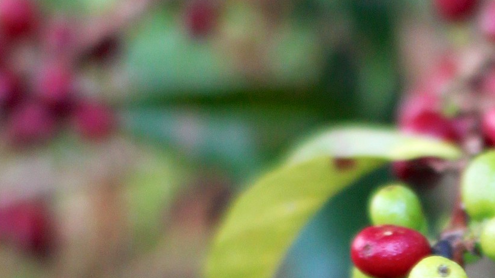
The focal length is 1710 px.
Which of the red coffee cherry at (388, 251) and the point at (458, 118) is at the greater distance from the camera?

Farther: the point at (458, 118)

What's the spatial distance between the point at (458, 118) and the red coffee cherry at (388, 251), in cm?

roughly 7.8 centimeters

distance from camera to the point at (278, 205), in cm?

Looks like 36.9 centimeters.

